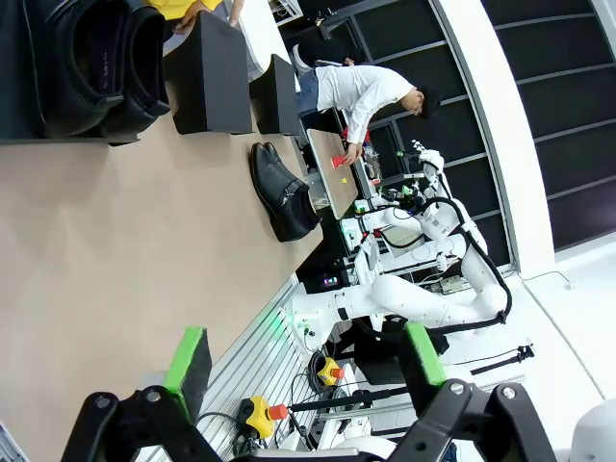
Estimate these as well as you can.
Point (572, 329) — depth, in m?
2.513 m.

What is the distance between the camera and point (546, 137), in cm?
340.7 cm.

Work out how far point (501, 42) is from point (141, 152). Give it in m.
4.370 m.

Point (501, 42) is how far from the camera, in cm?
326.4 cm.

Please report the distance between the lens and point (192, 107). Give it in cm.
58.3 cm.

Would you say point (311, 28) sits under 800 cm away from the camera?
Yes.

